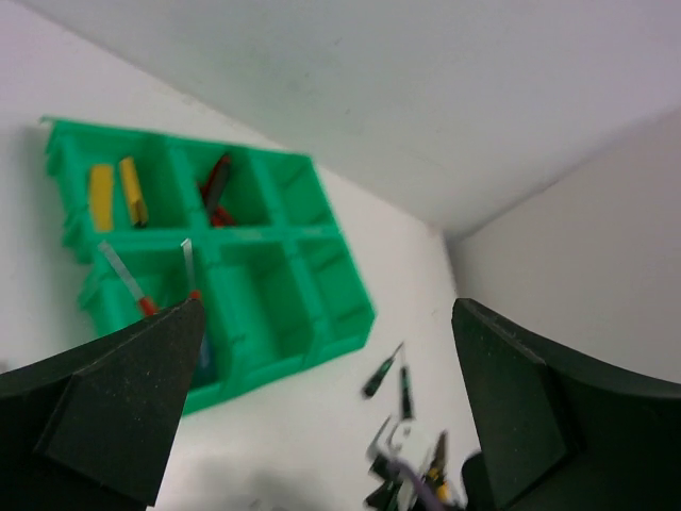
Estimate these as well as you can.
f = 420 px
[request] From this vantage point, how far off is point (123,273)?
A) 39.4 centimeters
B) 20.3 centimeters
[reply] A
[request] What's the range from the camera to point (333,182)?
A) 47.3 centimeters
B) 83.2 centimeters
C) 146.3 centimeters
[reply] B
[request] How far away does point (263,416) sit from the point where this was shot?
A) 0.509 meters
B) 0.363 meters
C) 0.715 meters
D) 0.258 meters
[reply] A
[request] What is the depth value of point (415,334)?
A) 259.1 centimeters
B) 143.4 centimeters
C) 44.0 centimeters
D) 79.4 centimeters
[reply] D
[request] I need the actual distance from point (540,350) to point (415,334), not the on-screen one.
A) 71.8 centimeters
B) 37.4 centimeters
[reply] A
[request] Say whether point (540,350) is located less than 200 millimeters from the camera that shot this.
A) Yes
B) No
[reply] A
